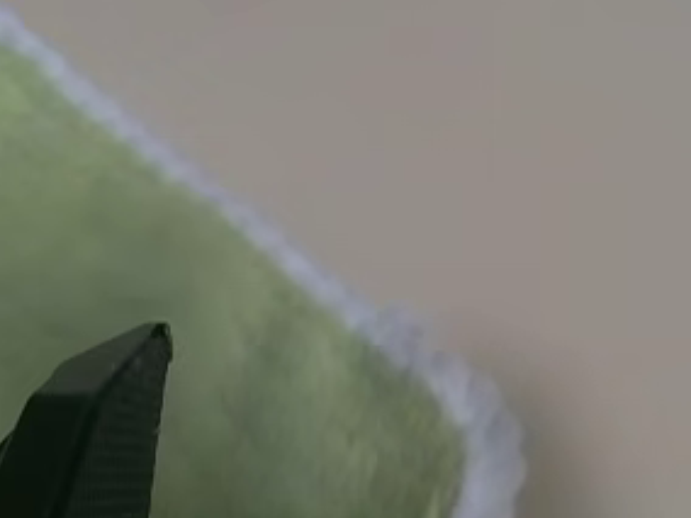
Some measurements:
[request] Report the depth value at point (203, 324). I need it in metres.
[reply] about 0.194 metres
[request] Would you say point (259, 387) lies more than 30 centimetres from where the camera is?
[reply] no
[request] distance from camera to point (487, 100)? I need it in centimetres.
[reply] about 23.1 centimetres
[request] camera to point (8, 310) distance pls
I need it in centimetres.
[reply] about 19.2 centimetres
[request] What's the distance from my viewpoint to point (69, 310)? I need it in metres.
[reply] about 0.194 metres
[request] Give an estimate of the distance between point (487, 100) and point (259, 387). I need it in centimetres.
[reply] about 9.3 centimetres
